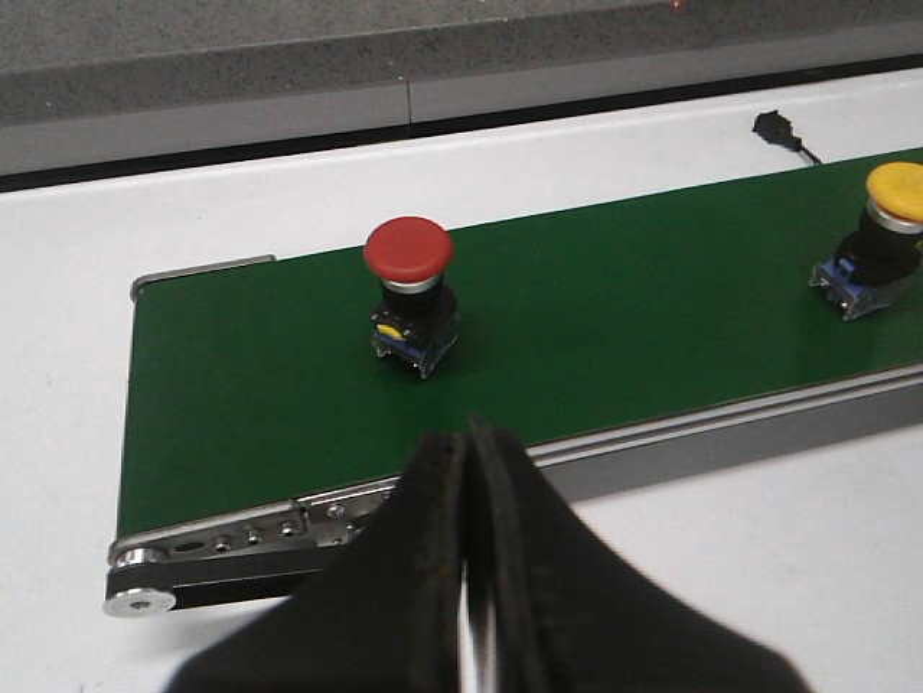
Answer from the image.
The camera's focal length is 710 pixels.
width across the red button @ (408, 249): 4 cm
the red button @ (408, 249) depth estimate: 30 cm
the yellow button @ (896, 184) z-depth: 33 cm
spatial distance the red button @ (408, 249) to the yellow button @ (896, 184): 23 cm
